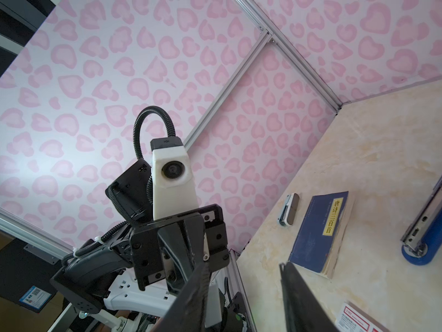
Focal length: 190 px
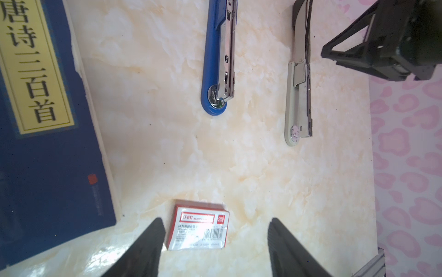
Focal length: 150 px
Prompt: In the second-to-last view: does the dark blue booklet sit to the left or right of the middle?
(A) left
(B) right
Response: B

